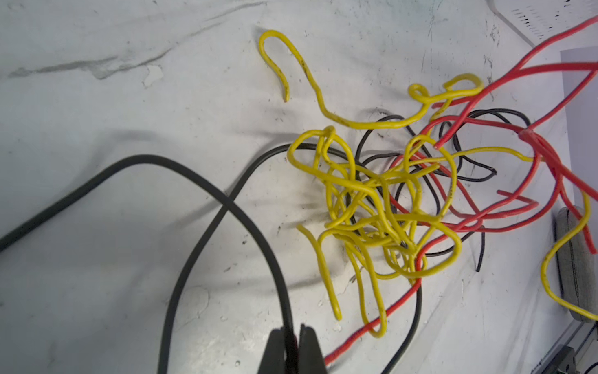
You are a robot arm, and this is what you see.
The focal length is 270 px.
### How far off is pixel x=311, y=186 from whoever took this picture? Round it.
around 16 cm

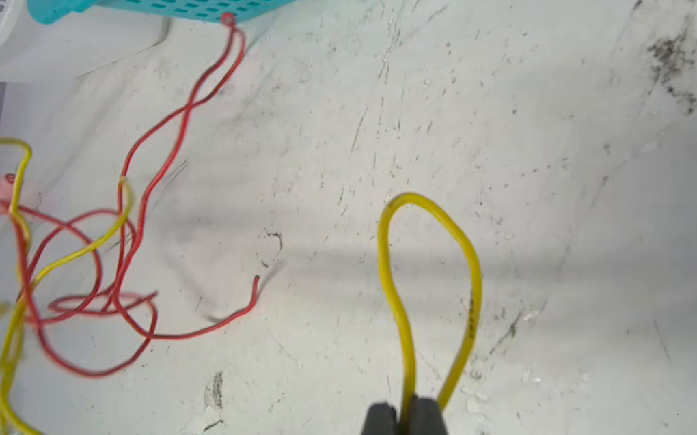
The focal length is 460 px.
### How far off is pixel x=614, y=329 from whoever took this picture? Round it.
around 15 cm

